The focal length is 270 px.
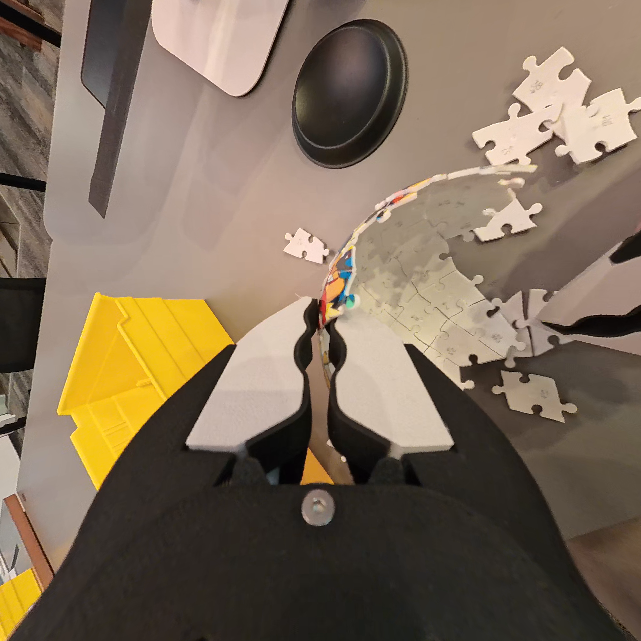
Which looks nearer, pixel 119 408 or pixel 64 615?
pixel 64 615

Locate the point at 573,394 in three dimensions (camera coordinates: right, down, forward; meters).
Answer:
(0.153, 0.045, 0.163)

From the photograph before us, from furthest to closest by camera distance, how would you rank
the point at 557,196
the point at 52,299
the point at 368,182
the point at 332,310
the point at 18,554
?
the point at 18,554 > the point at 52,299 > the point at 368,182 > the point at 557,196 > the point at 332,310

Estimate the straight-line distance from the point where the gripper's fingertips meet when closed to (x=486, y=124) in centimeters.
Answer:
14.8

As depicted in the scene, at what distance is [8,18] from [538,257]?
2.043 metres

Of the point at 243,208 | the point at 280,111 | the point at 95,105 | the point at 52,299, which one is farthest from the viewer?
the point at 52,299

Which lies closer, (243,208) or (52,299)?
(243,208)

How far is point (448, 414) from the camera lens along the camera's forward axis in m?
0.070

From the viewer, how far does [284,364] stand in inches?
3.37

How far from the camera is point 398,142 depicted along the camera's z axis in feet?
0.612

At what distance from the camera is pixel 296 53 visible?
211 mm

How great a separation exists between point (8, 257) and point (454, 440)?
403.7 cm

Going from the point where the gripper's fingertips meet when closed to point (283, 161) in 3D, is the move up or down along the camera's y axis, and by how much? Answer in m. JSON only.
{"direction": "up", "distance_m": 0.127}

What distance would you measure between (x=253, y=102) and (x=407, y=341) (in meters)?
0.243

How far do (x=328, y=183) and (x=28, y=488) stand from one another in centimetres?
144.9

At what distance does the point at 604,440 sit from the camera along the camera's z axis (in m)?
0.159

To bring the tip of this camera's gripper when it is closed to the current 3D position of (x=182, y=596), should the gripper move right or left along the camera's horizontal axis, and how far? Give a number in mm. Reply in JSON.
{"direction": "left", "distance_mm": 21}

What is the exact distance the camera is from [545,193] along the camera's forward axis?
154 millimetres

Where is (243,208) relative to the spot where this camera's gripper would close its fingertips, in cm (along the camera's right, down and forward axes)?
(-7.6, -10.0, 12.0)

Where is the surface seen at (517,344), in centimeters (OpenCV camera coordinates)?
(12.3, 1.5, 16.8)

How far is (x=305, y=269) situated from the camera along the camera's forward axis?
24.1 cm

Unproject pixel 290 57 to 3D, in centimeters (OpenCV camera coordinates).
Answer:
(-2.4, -20.9, 21.4)

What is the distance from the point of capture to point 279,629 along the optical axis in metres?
0.037

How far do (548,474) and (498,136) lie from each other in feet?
0.703

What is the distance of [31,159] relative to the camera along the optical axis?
6.646 feet

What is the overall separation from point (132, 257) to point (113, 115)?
0.174m
